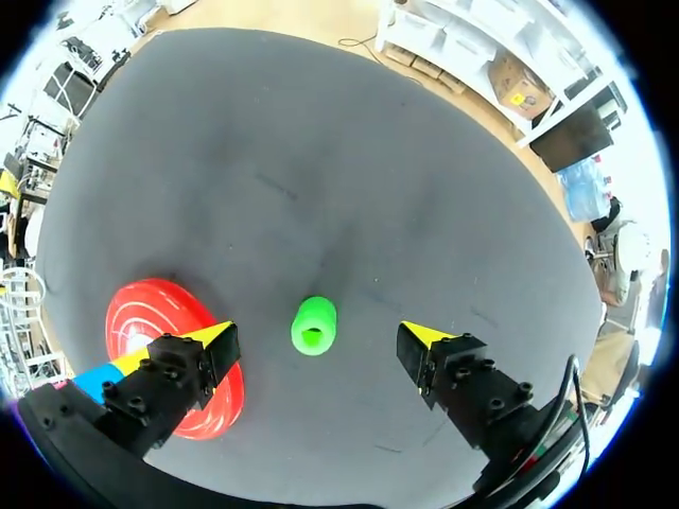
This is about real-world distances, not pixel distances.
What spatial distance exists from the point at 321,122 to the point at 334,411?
0.810ft

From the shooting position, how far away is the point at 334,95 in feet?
0.570

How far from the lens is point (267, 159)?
170 mm

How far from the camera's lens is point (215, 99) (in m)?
0.178

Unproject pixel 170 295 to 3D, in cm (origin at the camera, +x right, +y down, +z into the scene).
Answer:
(-12.7, 3.9, 14.9)

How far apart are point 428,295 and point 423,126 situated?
14.8cm

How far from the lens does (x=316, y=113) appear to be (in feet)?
0.566

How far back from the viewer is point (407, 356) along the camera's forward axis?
0.096m

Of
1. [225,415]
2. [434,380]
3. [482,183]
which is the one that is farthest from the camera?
[482,183]

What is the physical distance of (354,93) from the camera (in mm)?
173

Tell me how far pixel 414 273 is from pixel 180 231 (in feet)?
0.647

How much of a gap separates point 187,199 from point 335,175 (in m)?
0.132

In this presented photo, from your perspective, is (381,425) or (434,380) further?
(381,425)

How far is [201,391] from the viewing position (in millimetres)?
67

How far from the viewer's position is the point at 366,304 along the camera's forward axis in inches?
6.26

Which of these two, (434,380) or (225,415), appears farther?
(225,415)

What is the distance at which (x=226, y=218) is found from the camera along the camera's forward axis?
0.167 metres

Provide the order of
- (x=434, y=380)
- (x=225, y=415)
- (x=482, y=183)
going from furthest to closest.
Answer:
(x=482, y=183)
(x=225, y=415)
(x=434, y=380)

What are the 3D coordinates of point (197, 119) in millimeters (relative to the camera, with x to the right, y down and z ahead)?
(-133, -134, 177)

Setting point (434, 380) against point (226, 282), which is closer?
point (434, 380)

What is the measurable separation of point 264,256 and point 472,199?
180mm

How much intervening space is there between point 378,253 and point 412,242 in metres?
0.028

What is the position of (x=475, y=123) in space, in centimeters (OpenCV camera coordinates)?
(15.6, -13.0, 16.8)
